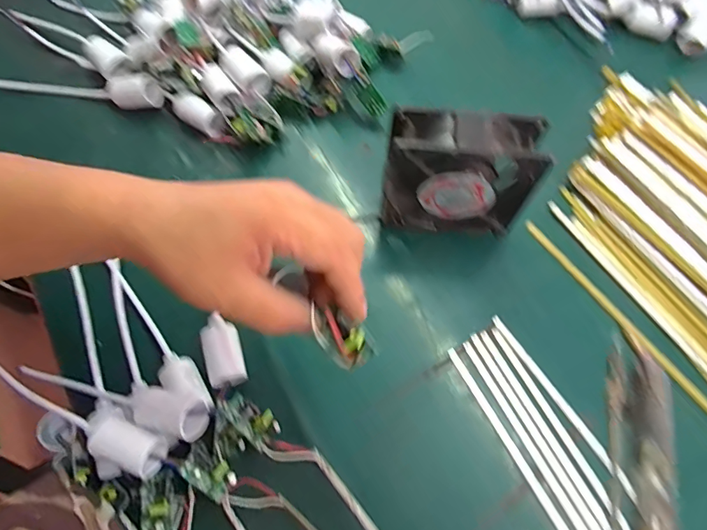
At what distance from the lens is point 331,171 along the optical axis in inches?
18.12

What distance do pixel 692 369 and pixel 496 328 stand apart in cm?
17.5

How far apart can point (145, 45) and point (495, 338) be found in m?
0.457

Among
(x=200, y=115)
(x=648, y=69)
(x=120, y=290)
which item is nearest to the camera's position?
(x=120, y=290)

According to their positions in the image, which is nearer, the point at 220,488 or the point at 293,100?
the point at 220,488

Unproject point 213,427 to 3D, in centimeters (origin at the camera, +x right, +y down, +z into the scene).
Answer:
(-10.5, 12.2, 34.6)

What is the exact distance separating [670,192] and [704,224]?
0.129 ft

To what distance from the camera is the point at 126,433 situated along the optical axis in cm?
30.5

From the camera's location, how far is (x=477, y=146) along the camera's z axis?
334 millimetres

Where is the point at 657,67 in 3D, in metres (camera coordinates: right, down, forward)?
(0.366, -0.238, 0.556)

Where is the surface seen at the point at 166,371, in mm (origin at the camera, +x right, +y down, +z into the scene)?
(-142, 81, 351)

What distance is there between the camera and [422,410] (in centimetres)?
36.5

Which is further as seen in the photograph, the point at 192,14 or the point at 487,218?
the point at 192,14

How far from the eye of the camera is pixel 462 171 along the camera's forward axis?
1.175 feet

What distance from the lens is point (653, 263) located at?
16.19 inches

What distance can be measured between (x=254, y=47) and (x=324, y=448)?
40.6 centimetres

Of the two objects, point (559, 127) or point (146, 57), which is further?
point (559, 127)

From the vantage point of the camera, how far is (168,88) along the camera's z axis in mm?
470

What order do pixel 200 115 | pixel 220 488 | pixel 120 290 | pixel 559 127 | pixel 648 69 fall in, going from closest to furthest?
pixel 220 488 < pixel 120 290 < pixel 200 115 < pixel 648 69 < pixel 559 127

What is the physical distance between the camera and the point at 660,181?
0.424 metres

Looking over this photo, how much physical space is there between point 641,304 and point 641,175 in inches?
4.72

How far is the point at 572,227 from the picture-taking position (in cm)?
44.2

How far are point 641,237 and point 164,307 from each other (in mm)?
439
